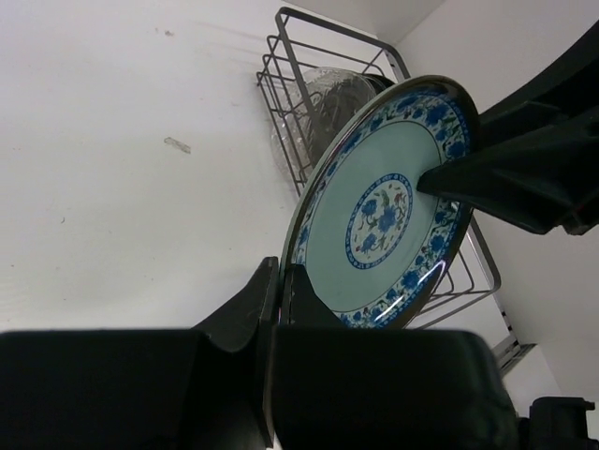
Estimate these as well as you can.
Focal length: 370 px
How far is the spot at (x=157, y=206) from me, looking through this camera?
It's about 14.6 inches away.
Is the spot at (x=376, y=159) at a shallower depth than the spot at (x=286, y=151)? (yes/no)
Yes
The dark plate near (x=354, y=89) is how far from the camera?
Approximately 17.8 inches.
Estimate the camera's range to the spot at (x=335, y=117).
That's 18.6 inches.
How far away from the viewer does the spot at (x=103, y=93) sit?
Approximately 15.1 inches.
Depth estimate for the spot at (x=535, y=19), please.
Roughly 26.4 inches from the viewpoint.
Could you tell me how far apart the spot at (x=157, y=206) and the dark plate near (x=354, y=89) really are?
Estimated: 10.6 inches.
